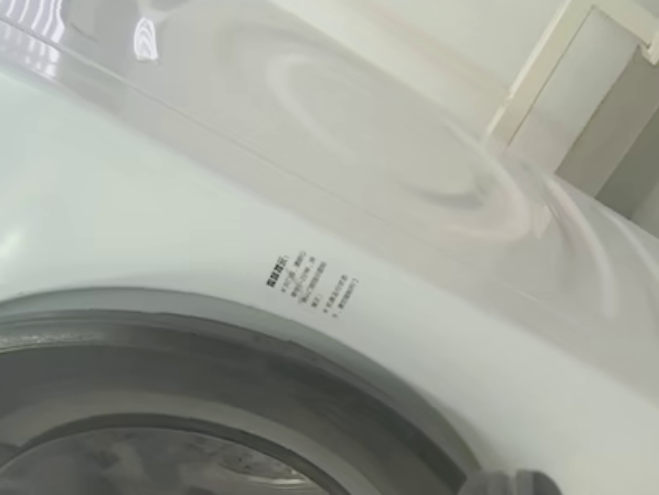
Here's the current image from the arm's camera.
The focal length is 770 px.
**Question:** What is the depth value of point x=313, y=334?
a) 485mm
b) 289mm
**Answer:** a

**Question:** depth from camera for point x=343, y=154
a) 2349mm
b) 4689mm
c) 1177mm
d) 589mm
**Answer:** d

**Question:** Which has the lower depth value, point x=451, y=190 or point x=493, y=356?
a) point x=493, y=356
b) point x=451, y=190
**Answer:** a

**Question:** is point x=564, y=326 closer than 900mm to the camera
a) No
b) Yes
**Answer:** b

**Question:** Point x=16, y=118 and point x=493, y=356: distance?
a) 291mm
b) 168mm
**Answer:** a

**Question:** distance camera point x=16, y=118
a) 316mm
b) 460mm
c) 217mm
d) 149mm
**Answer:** b

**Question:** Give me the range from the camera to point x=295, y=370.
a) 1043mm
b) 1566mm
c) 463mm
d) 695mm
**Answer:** c

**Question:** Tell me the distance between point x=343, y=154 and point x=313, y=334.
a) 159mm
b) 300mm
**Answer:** a

